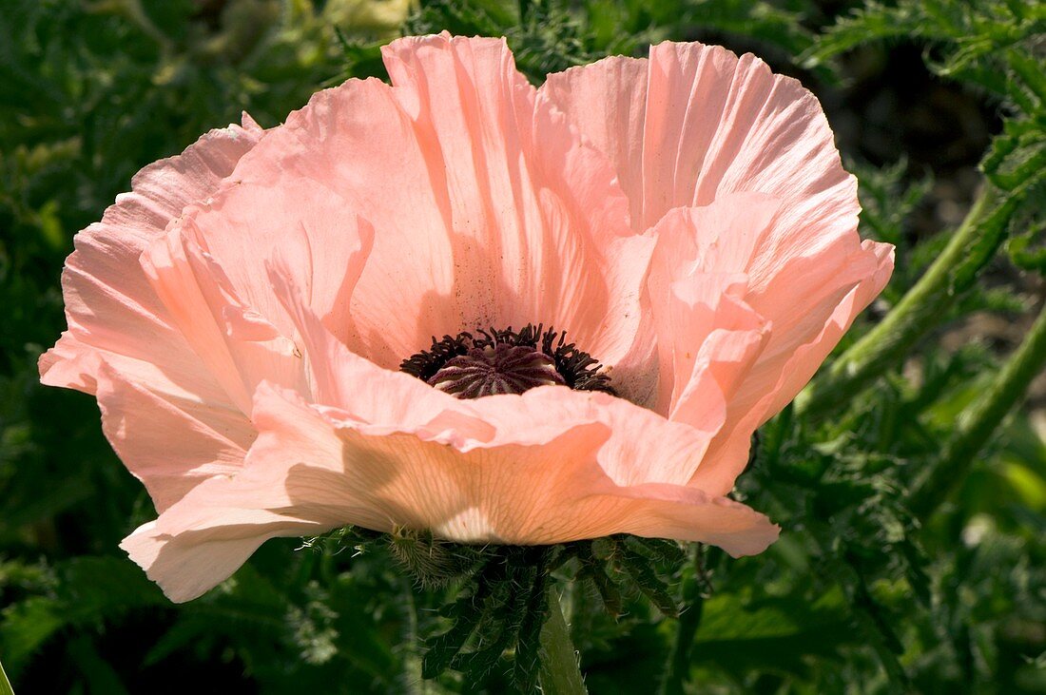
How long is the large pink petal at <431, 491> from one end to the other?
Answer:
Around 8.9cm
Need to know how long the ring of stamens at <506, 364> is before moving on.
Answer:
Around 3.3cm
